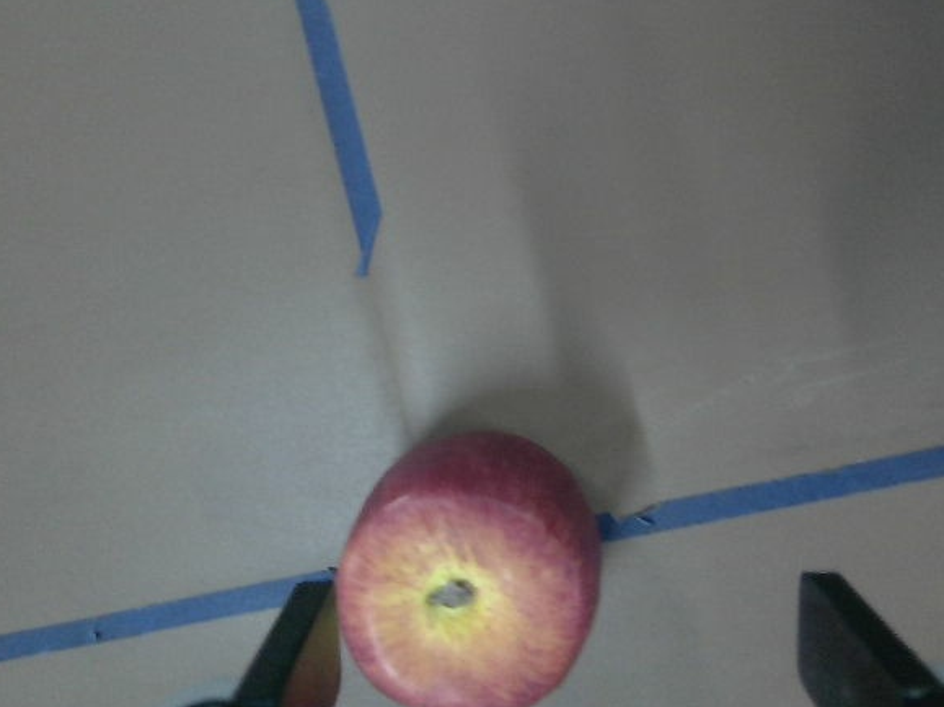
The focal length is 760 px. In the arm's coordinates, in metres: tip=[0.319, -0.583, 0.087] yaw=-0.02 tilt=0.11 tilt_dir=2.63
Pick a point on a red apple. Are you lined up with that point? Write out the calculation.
Red apple: at (467, 569)
Where the gripper would land: (566, 537)
Error right in the picture ≈ -0.026 m
Error up in the picture ≈ -0.007 m
Picture right, in the arm's axes = (cos(yaw), sin(yaw)) = (cos(-0.02), sin(-0.02)) = (1.000, -0.020)
Picture up, in the arm's axes = (-sin(yaw), cos(yaw)) = (0.020, 1.000)
Move = error right × picture right + error up × picture up = -0.026 × (1.000, -0.020) + (-0.007) × (0.020, 1.000) = (-0.026, -0.006) m
Goal = tip + move = (0.319, -0.583) + (-0.026, -0.006) = (0.293, -0.589) m
Distance to move = √((-0.026)² + (-0.006)²) = 0.027 m
Lined up (within 0.02 m)? 0.027 ≥ 0.02, so no
